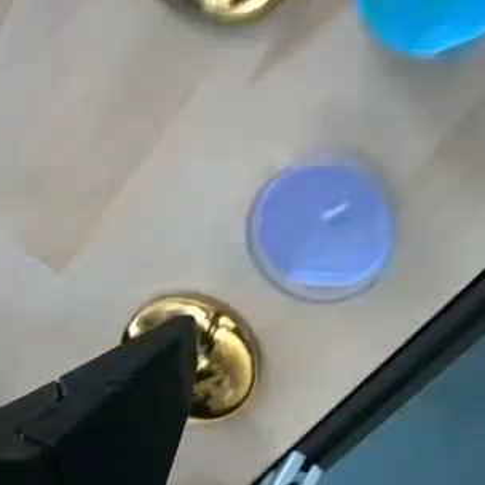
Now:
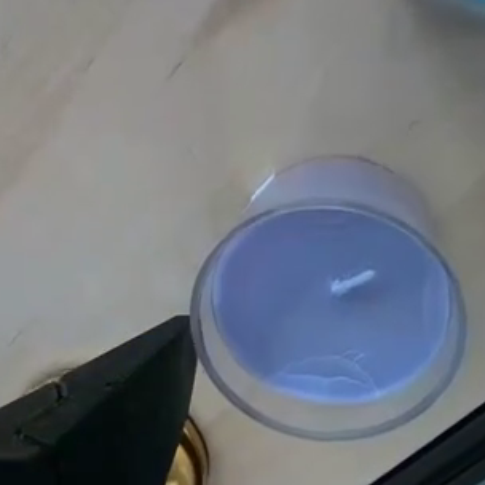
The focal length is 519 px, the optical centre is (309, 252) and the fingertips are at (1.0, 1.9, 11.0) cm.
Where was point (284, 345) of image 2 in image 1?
[297, 253]
